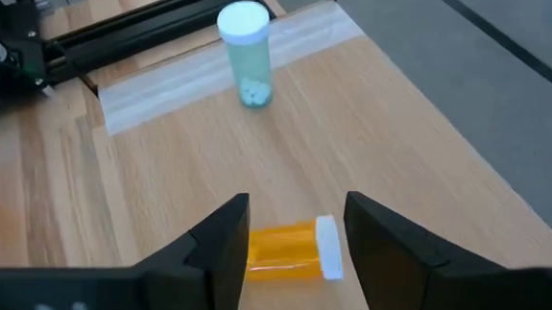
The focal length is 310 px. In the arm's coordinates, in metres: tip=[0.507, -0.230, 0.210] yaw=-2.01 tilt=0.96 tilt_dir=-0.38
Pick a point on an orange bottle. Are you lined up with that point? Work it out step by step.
Orange bottle: pixel (288, 248)
Spot straight below the gripper: (300, 245)
Offset right in the picture ≈ -0.005 m
Offset up in the picture ≈ 0.000 m
Picture right, in the arm's axes = (cos(yaw), sin(yaw)) = (cos(-2.01), sin(-2.01)) = (-0.425, -0.905)
Picture up, in the arm's axes = (-sin(yaw), cos(yaw)) = (0.905, -0.425)
Move = offset right × picture right + offset up × picture up = -0.005 × (-0.425, -0.905) + 0.000 × (0.905, -0.425) = (0.002, 0.005) m
New position = tip + move = (0.507, -0.230) + (0.002, 0.005) = (0.509, -0.225) m
Length of the move = √(0.002² + 0.005²) = 0.005 m
Lined up (within 0.02 m)? 0.005 < 0.02, so yes
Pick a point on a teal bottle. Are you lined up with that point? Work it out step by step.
Teal bottle: pixel (245, 50)
Spot straight below the gripper: (300, 245)
Offset right in the picture ≈ -0.024 m
Offset up in the picture ≈ 0.091 m
Picture right, in the arm's axes = (cos(yaw), sin(yaw)) = (cos(-2.01), sin(-2.01)) = (-0.425, -0.905)
Picture up, in the arm's axes = (-sin(yaw), cos(yaw)) = (0.905, -0.425)
Move = offset right × picture right + offset up × picture up = -0.024 × (-0.425, -0.905) + 0.091 × (0.905, -0.425) = (0.093, -0.017) m
New position = tip + move = (0.507, -0.230) + (0.093, -0.017) = (0.600, -0.247) m
Length of the move = √(0.093² + (-0.017)²) = 0.095 m
Lined up (within 0.02 m)? 0.095 ≥ 0.02, so no
